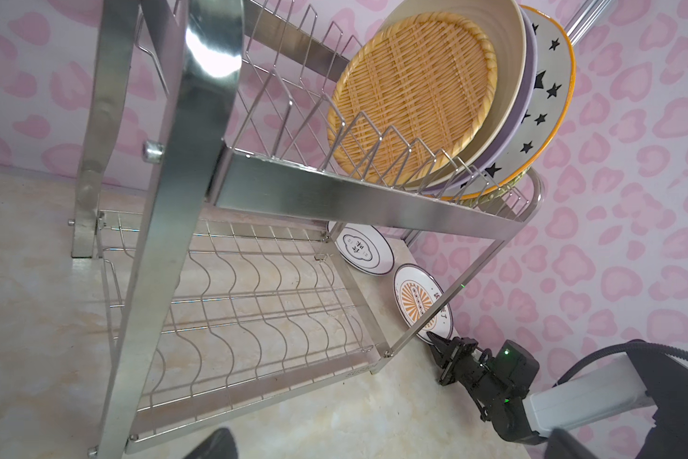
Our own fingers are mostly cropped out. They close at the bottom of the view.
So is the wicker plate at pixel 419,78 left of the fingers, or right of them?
right
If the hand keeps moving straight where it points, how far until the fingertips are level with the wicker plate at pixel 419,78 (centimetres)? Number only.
30.8
